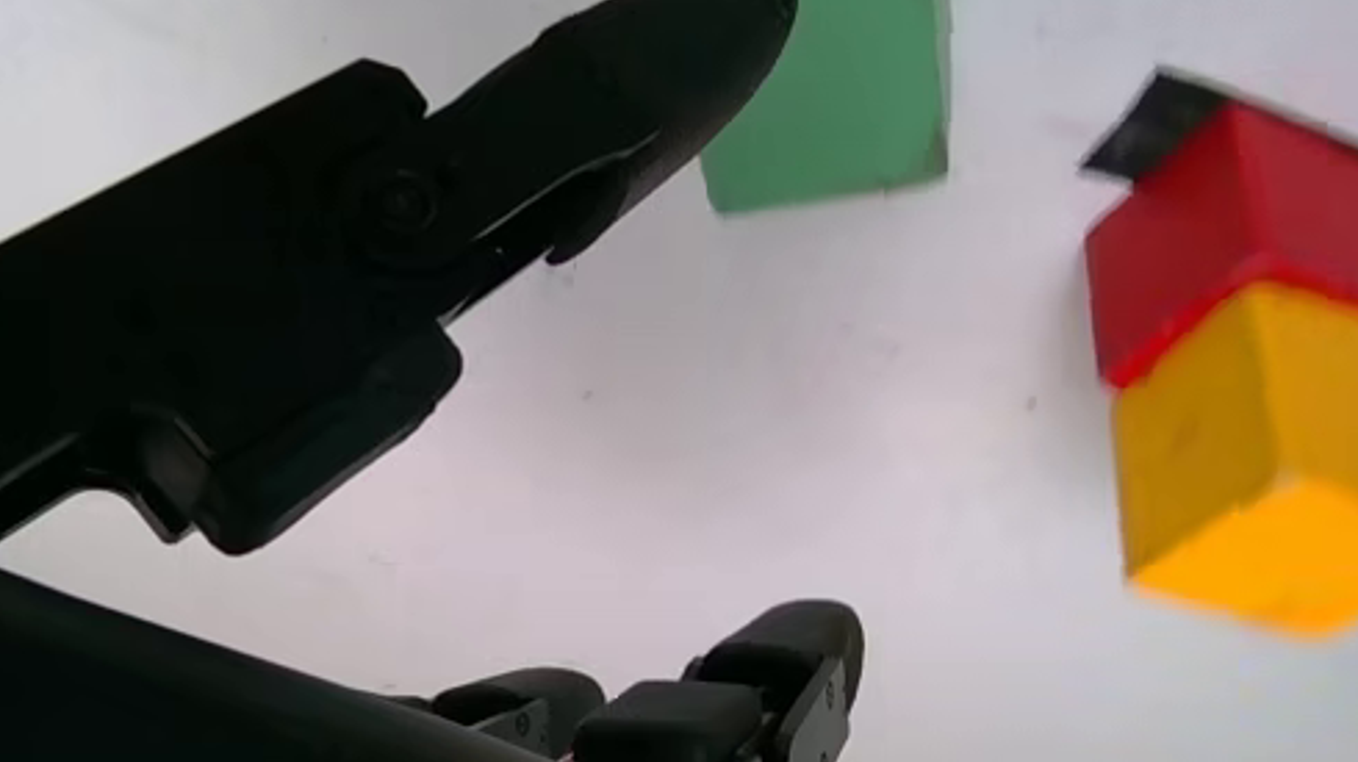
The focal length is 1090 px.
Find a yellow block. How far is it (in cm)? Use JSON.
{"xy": [1265, 444], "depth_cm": 20.1}
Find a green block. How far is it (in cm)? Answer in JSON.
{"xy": [846, 117], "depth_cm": 20.5}
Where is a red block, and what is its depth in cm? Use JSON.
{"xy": [1259, 200], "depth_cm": 22.2}
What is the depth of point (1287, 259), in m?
0.21
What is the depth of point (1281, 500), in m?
0.20
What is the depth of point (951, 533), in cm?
40.2
